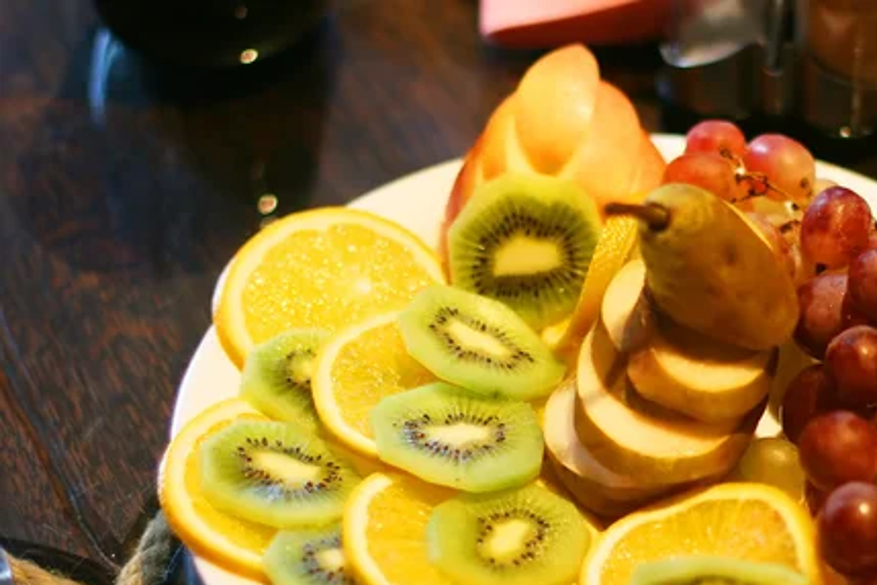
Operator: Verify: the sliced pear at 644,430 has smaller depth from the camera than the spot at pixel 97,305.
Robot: yep
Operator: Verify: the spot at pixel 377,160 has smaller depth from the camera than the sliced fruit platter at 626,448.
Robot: nope
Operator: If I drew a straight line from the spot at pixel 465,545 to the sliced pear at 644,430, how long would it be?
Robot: around 64 millimeters
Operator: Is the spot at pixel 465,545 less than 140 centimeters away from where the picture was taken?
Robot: yep
